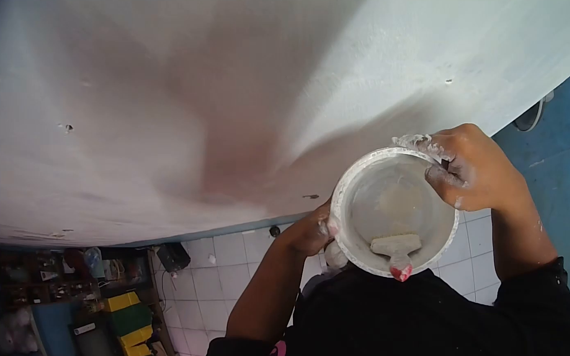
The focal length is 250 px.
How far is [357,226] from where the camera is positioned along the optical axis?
1.285 feet

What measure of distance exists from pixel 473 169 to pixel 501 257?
0.177m

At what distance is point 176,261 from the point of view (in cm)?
195.9

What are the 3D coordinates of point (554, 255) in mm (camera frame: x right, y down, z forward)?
(346, 100, 171)

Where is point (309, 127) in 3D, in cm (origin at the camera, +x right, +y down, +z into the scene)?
(3.0, -6.4, 31.5)

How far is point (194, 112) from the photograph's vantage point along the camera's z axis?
8.84 inches

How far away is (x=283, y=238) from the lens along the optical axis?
0.324 metres

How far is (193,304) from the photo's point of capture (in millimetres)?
2039

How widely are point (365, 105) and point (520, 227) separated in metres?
0.228

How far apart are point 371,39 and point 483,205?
18.3 cm

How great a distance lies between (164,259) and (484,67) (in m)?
2.358

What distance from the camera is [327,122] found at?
308mm

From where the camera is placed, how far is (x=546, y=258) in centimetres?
17.3

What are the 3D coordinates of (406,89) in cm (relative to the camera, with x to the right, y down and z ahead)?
(12.7, -9.9, 23.7)

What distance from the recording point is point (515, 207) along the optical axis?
6.50 inches

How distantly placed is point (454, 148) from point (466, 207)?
0.059 m

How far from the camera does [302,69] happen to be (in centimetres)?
19.5
